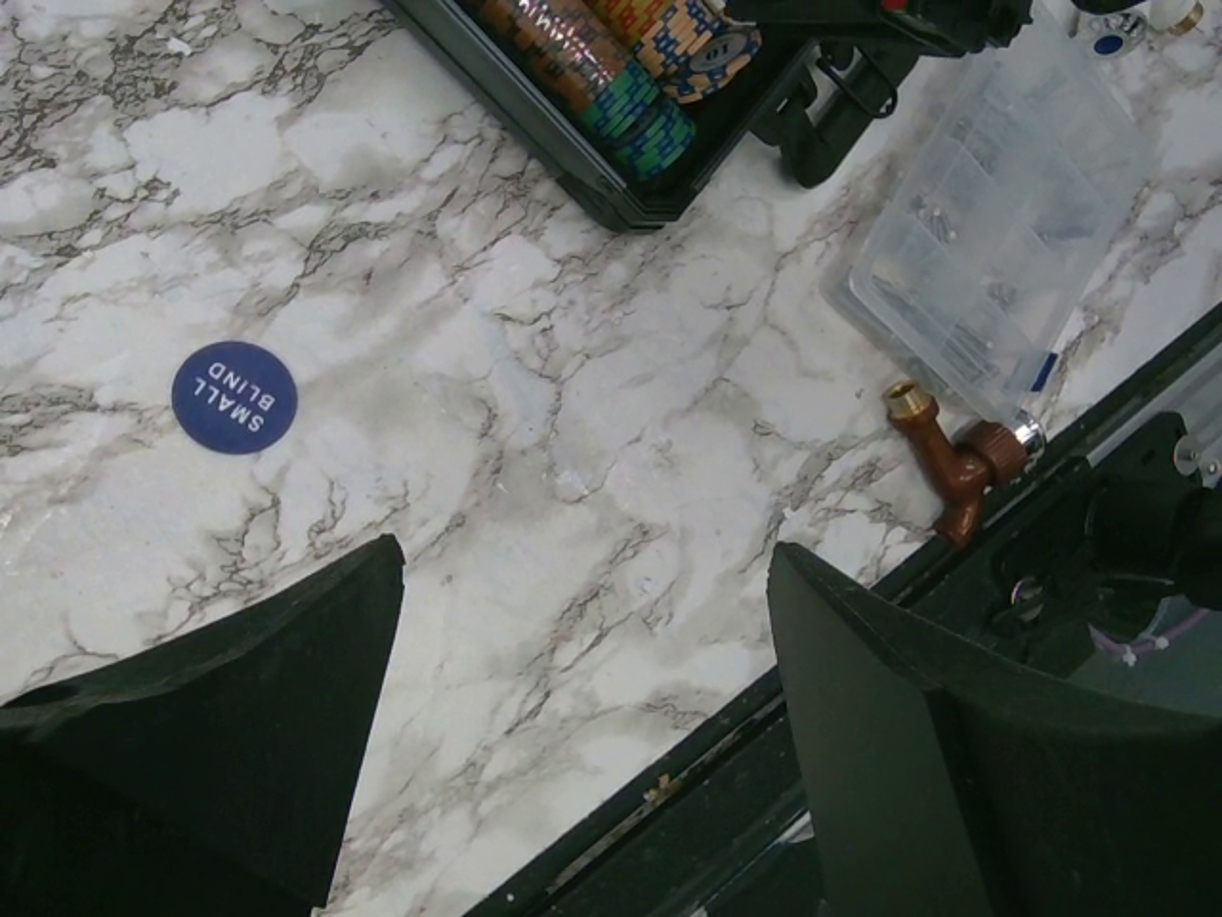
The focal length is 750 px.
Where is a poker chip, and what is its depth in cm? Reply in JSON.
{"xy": [718, 62], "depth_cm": 34.1}
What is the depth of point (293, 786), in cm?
9.9
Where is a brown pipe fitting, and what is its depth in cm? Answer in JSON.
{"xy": [990, 457], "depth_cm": 43.8}
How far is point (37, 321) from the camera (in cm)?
28.8
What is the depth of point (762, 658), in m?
0.426
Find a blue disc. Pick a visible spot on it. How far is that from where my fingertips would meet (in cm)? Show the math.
Where the fingertips would meet: at (584, 562), depth ≈ 14.9 cm
Blue disc: at (235, 392), depth ≈ 31.2 cm
Forward = object depth - fingertip depth = 31.2 - 14.9 = 16.3 cm
Right of the fingertips ≈ -15.3 cm
Down from the fingertips ≈ -5.0 cm
Distance = sqrt(forward^2 + right^2 + down^2) = sqrt(16.3^2 + (-15.3)^2 + (-5.0)^2) = 22.9 cm
